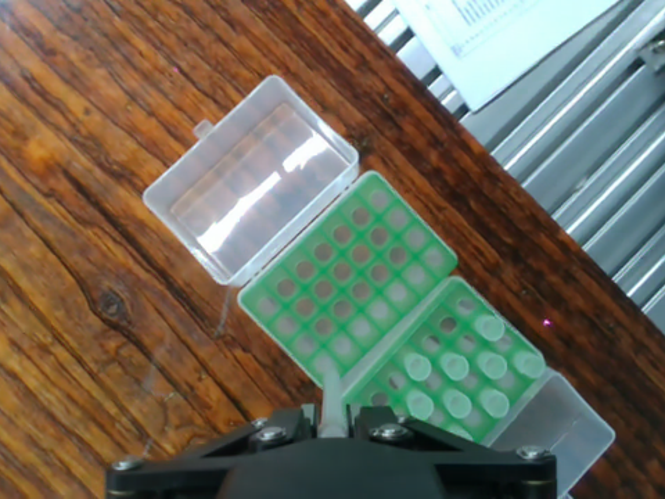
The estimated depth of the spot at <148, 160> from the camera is 0.521 m.
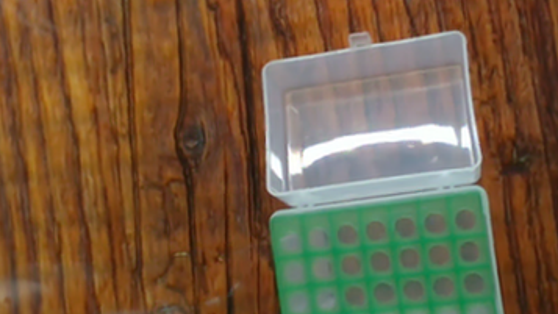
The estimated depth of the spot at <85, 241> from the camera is 0.587 m.
